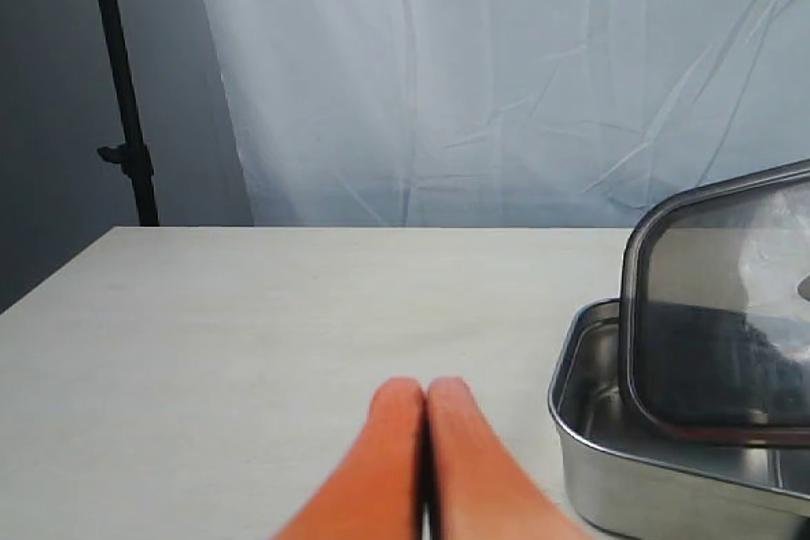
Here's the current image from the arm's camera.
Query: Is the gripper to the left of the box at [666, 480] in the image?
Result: yes
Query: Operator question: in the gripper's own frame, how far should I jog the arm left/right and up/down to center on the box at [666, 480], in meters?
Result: right: 0.117 / down: 0.142
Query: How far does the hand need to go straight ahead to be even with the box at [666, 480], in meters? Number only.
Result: 0.163
